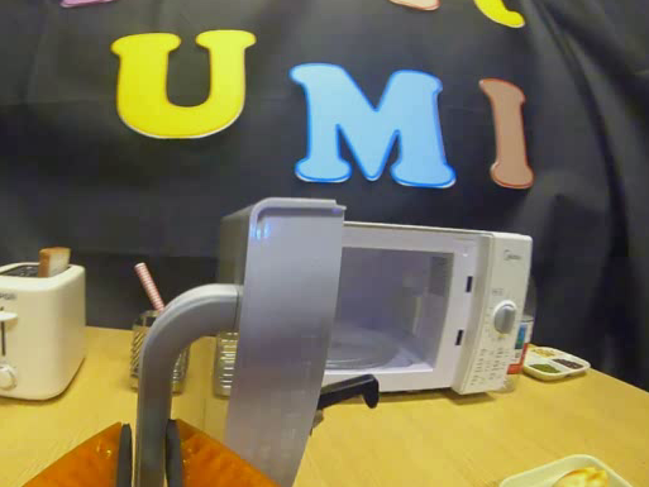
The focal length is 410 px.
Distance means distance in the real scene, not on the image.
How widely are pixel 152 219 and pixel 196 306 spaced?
688mm

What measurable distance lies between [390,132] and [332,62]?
207mm

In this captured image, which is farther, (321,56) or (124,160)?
(321,56)

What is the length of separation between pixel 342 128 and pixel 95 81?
52.7 centimetres

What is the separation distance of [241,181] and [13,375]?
1.871 ft

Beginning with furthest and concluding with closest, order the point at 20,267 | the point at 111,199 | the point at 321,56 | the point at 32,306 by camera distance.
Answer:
the point at 321,56, the point at 111,199, the point at 20,267, the point at 32,306

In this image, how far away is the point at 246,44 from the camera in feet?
2.612

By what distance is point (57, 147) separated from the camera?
2.273 ft

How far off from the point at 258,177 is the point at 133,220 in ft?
0.864

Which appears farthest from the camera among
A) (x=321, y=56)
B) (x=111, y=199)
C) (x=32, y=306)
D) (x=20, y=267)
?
(x=321, y=56)

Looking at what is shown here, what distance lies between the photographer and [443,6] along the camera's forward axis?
0.911 meters

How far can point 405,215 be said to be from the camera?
84.3cm

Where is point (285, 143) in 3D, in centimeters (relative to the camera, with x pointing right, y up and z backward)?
(-6.7, 22.3, -79.8)

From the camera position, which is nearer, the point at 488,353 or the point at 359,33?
the point at 488,353

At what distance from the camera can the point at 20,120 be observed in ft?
2.187

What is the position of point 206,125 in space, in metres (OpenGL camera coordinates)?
(-0.216, 0.269, -0.767)

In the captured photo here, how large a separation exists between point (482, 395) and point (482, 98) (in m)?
0.728

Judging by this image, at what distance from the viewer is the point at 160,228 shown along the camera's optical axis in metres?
0.747

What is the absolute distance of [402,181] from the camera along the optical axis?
0.841 meters

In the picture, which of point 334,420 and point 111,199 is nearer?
point 334,420

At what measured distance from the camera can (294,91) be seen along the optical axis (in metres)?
0.805

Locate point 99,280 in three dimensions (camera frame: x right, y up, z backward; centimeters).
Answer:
(-43.4, -8.2, -71.7)

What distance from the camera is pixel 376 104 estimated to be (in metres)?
0.836
